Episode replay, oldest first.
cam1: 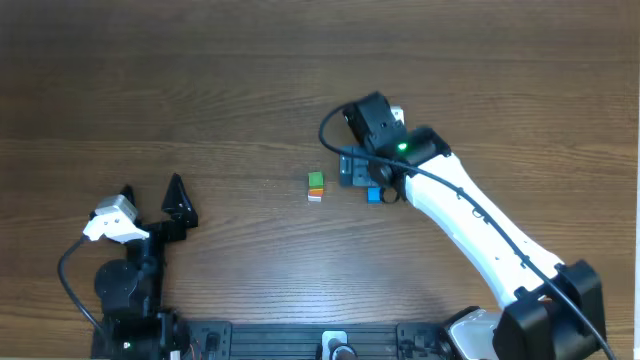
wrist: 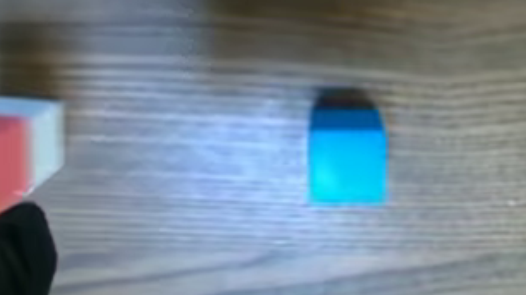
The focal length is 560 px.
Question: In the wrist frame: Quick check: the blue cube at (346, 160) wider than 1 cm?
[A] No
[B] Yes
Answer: [B] Yes

